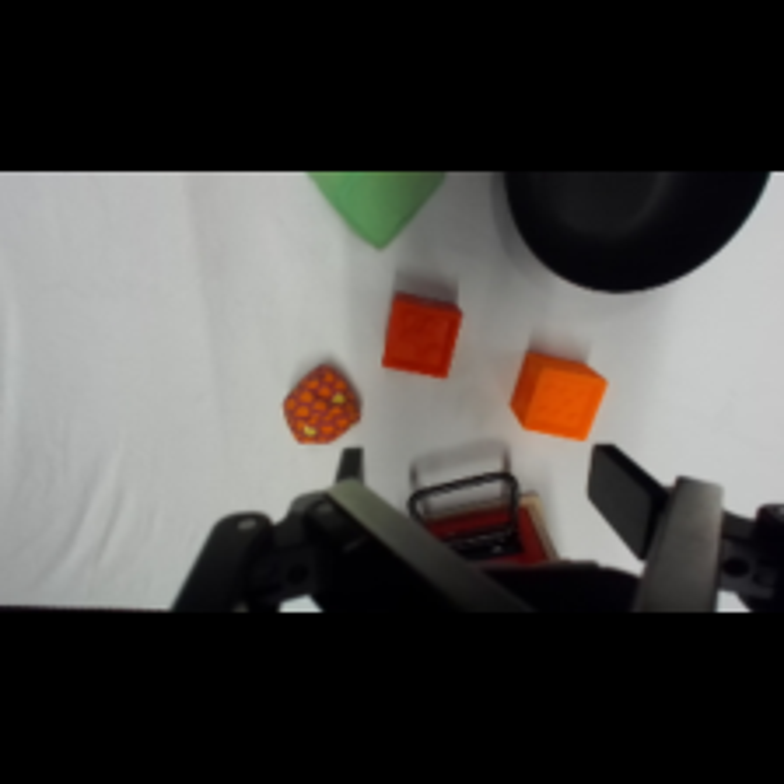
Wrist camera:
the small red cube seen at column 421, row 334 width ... 0.051 metres
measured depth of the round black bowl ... 0.350 metres
